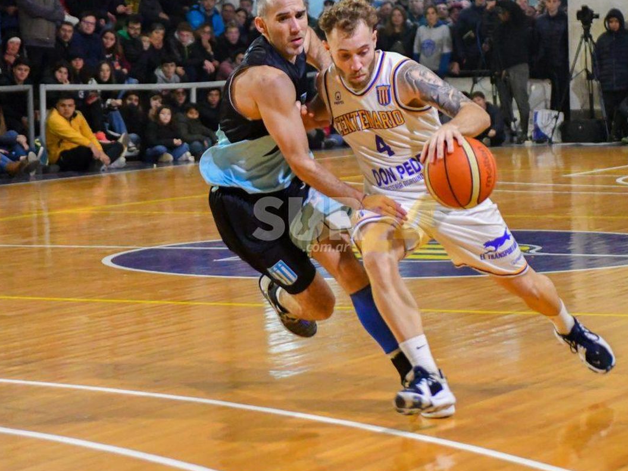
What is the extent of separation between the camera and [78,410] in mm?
5132

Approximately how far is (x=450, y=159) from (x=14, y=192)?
36.0 feet

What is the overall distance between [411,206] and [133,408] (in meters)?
1.37

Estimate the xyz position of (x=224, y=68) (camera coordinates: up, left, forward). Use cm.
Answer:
(254, 137, 1966)

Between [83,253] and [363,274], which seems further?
[83,253]

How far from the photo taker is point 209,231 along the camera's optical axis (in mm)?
10930

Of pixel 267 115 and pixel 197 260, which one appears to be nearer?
pixel 267 115

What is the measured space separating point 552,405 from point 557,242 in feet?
15.3

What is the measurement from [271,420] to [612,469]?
1.39 meters

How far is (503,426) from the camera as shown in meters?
4.62

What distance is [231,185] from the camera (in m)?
5.66

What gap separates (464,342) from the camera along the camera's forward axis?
616 cm

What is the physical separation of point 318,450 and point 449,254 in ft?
3.79

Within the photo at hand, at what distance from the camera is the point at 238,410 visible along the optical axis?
5058 millimetres

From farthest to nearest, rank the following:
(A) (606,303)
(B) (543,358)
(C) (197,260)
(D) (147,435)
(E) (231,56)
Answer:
(E) (231,56) → (C) (197,260) → (A) (606,303) → (B) (543,358) → (D) (147,435)

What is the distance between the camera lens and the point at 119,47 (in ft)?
60.5

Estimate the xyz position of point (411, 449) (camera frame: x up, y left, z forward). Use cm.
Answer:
(-73, -33, 439)

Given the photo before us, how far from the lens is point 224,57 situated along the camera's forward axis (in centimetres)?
1989

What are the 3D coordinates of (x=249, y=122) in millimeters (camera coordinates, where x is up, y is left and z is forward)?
(481, 275, 5527)

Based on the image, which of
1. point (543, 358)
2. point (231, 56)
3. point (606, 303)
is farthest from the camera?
point (231, 56)

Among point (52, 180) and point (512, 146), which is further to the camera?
point (512, 146)

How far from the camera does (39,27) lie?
1725 centimetres

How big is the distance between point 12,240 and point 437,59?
11.7 metres
